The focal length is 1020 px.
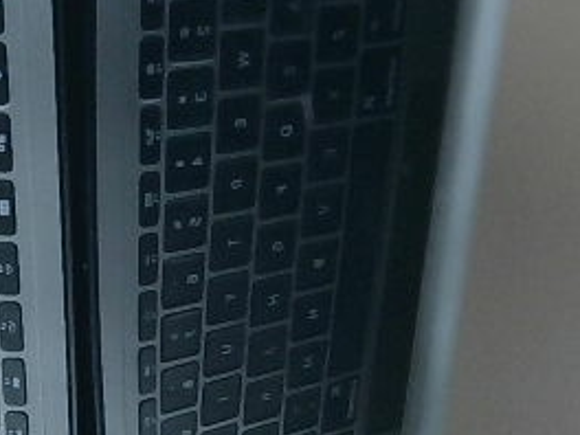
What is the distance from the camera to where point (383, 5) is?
0.284 metres

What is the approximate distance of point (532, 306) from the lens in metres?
0.310

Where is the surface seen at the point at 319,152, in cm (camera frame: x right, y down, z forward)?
(0.8, -1.8, 29.2)

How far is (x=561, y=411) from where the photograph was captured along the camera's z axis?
0.321m

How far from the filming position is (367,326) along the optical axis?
1.035 feet

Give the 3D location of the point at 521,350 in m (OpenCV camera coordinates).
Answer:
(0.068, 0.040, 0.315)

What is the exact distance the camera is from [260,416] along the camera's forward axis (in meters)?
0.313

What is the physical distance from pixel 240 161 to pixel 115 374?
0.071 meters

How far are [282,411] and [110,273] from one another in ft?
0.247

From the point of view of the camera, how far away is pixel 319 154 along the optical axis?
0.958 feet

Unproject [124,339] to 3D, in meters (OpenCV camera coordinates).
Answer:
(-0.047, 0.034, 0.286)

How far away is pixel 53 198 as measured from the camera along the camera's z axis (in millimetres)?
267

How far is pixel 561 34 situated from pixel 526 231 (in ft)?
0.178

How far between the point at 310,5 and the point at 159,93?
4.6 cm

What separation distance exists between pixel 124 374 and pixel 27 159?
69mm

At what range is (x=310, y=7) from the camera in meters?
0.277

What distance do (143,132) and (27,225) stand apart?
1.57 inches

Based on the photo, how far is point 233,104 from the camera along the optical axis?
278mm
